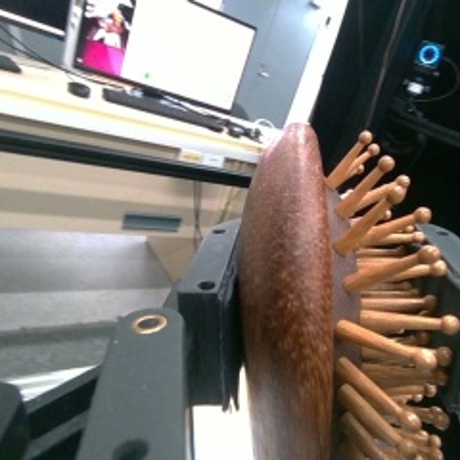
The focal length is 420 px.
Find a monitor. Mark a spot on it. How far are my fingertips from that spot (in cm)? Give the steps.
Where the fingertips would meet: pixel (319, 257), depth ≈ 11.4 cm
Monitor: pixel (165, 45), depth ≈ 153.1 cm
Forward = object depth - fingertip depth = 153.1 - 11.4 = 141.7 cm
Right of the fingertips ≈ -44.8 cm
Down from the fingertips ≈ -69.2 cm
Total distance = √(forward² + right² + down²) = √(141.7² + (-44.8)² + (-69.2)²) = 163.9 cm
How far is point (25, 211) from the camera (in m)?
1.25
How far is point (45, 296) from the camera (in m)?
1.50
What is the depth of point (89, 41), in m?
1.41
